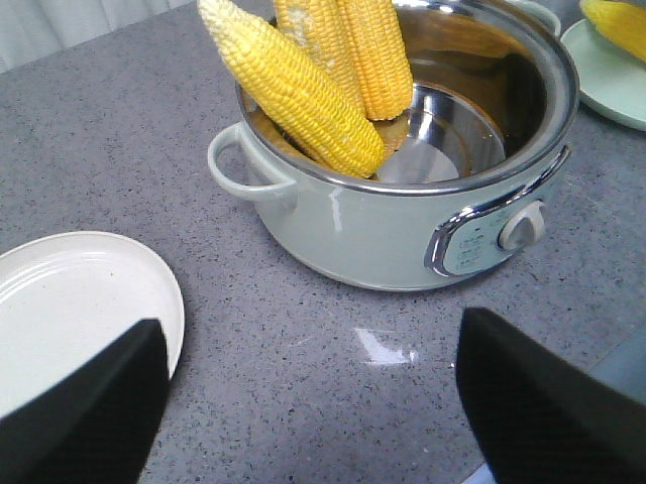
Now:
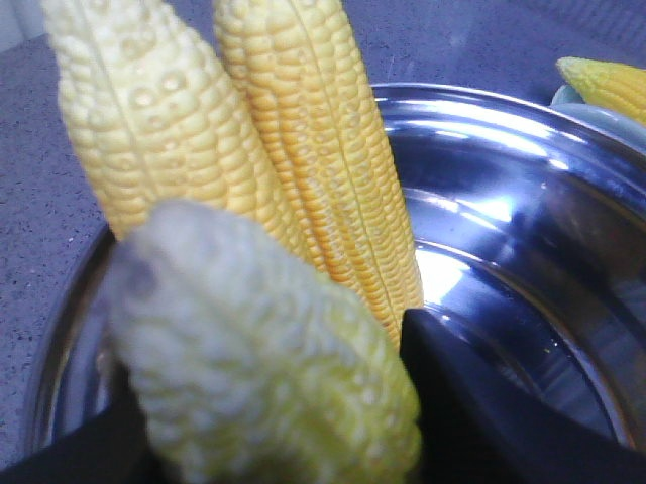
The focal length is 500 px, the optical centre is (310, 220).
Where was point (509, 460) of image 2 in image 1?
on the gripper
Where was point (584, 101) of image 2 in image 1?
[596, 29]
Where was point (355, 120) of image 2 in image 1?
out of view
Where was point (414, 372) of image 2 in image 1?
on the gripper
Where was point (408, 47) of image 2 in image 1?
out of view
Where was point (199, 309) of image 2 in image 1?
out of view
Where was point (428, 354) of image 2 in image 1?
on the gripper
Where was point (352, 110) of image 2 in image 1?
out of view
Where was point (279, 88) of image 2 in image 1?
out of view
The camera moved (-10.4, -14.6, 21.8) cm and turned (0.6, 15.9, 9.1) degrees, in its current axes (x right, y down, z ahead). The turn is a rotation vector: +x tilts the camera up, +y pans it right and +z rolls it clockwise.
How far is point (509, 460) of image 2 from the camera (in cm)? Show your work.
Same point in image 1: it moves with the camera, so can't triangulate
Depth by eye ≈ 6.1 cm
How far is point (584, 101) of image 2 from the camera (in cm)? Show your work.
Same point in image 1: (596, 29)
Lens distortion: small
Corrected for the turn = (596, 29) rotated by (-0.6, -15.9, -9.1) degrees = (405, 25)
Disparity in x = 405 − 584 = -179 px
Pixels from centre = 405 − 310 = 95 px
Depth = (focal length × move right − pixels from centre × move ahead) / disparity = (500 × (-10.4) − 95 × 21.8) / (-179) = (-5200 − 2071) / (-179) = -7271 / (-179) = 40.6 cm
